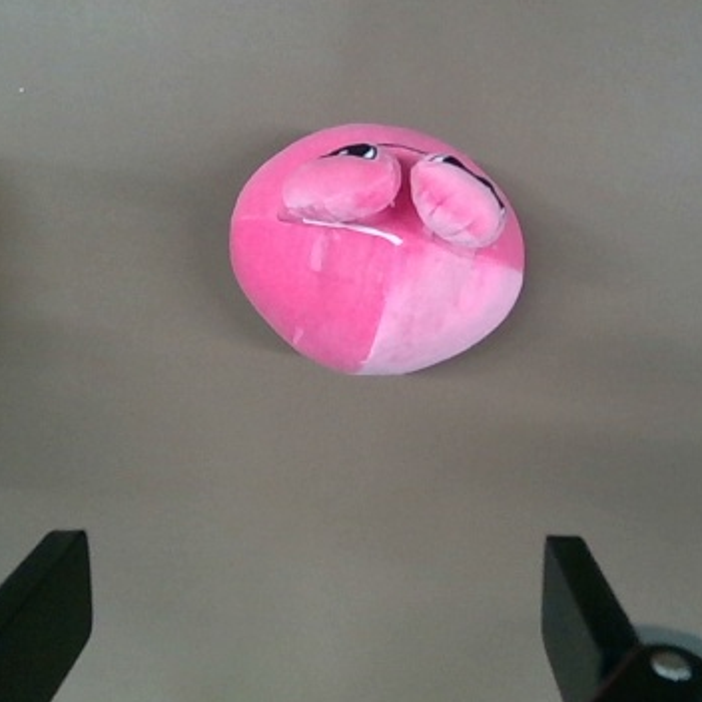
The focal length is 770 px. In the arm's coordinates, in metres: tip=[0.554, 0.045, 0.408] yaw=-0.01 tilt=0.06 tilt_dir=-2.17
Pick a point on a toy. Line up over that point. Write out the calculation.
Toy: at (377, 250)
Where the gripper would land: (369, 295)
Offset right in the picture ≈ 0.005 m
Offset up in the picture ≈ 0.027 m
Picture right, in the arm's axes = (cos(yaw), sin(yaw)) = (cos(-0.01), sin(-0.01)) = (1.000, -0.010)
Picture up, in the arm's axes = (-sin(yaw), cos(yaw)) = (0.010, 1.000)
Move = offset right * picture right + offset up * picture up = 0.005 * (1.000, -0.010) + 0.027 * (0.010, 1.000) = (0.005, 0.027) m
New position = tip + move = (0.554, 0.045) + (0.005, 0.027) = (0.559, 0.072) m
Length of the move = sqrt(0.005^2 + 0.027^2) = 0.027 m
Already lined up (within 0.02 m)? 0.027 >= 0.02, so no
